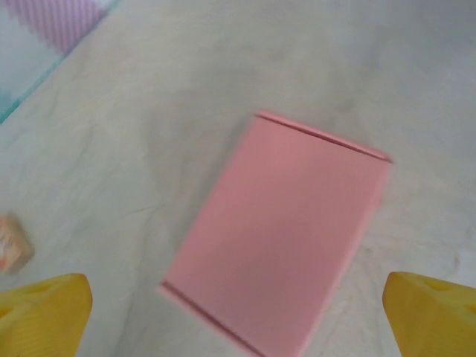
side shift to align with the small wooden block at (15, 248): 0.221 meters to the left.
the box at (263, 258) L/R of the gripper: Right.
the box at (263, 258) forward offset from the jaw tips along the approach axis: 0.078 meters.
TCP to the small wooden block at (15, 248) along tool axis: 0.165 meters.
